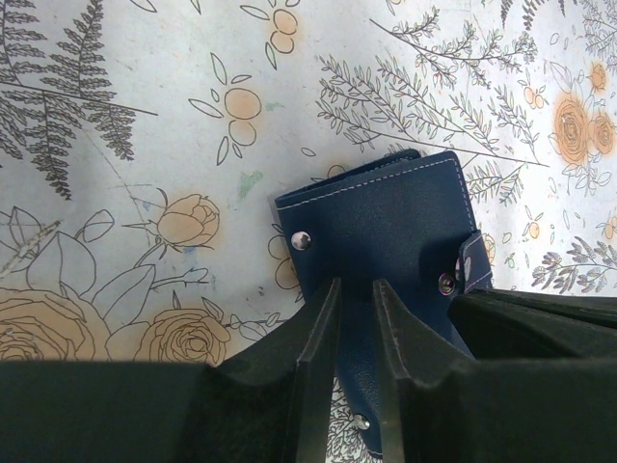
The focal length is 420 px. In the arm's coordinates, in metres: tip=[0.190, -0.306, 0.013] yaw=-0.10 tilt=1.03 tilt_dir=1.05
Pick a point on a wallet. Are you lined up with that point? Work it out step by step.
Wallet: at (379, 222)
Going straight down, the gripper lands at: (353, 287)
Offset right in the image: about 0.010 m
Offset up in the image: about 0.024 m
Image right, in the arm's axes = (cos(yaw), sin(yaw)) = (cos(-0.10), sin(-0.10)) = (0.995, -0.100)
Image up, in the arm's axes = (-sin(yaw), cos(yaw)) = (0.100, 0.995)
Move = offset right * image right + offset up * image up = 0.010 * (0.995, -0.100) + 0.024 * (0.100, 0.995) = (0.012, 0.023) m
Target = tip + move = (0.190, -0.306) + (0.012, 0.023) = (0.202, -0.283) m
Distance to move = sqrt(0.012^2 + 0.023^2) = 0.026 m
Lined up (within 0.02 m)? 0.026 >= 0.02, so no
